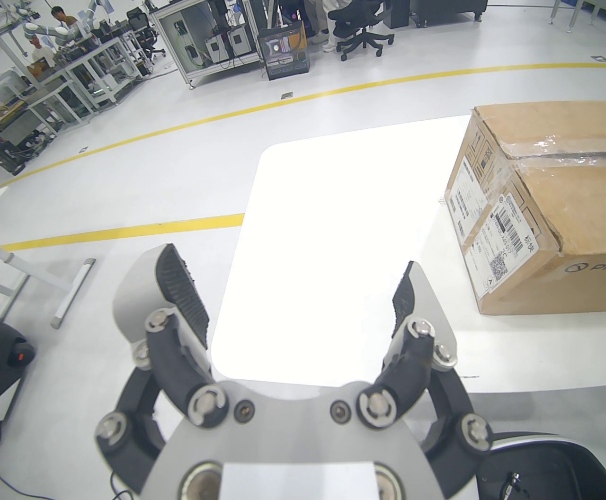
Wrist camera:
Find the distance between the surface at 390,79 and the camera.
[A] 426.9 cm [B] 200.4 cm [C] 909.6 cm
B
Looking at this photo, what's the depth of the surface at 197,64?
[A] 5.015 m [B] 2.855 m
B
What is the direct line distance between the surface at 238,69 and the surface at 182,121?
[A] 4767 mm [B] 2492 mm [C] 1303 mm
C
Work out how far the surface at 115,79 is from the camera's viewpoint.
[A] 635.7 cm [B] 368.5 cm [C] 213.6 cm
B
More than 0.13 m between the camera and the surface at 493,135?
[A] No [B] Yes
B
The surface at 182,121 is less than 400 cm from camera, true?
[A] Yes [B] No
A
